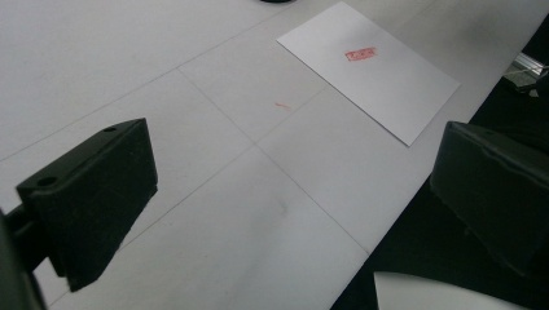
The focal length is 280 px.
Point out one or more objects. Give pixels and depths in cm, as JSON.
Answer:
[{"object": "sheet", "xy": [370, 70], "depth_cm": 25.7}]

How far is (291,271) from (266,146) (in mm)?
86

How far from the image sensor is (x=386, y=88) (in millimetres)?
249

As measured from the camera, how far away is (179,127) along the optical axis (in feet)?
0.655

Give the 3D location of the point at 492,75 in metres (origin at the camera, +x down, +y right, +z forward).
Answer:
(-0.080, 0.223, 0.282)

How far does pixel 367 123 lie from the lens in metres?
0.228

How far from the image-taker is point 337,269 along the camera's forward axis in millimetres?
171

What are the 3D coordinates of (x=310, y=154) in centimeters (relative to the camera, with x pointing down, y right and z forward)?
(0.0, 2.7, 20.6)

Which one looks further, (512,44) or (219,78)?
(512,44)

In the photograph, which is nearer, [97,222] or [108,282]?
[97,222]

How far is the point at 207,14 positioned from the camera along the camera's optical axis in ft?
0.850

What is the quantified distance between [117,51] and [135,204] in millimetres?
195

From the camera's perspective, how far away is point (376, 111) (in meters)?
0.234

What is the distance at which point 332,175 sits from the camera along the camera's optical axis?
20.1cm

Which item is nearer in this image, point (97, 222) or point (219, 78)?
point (97, 222)

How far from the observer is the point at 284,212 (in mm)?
183

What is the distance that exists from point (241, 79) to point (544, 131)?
262mm
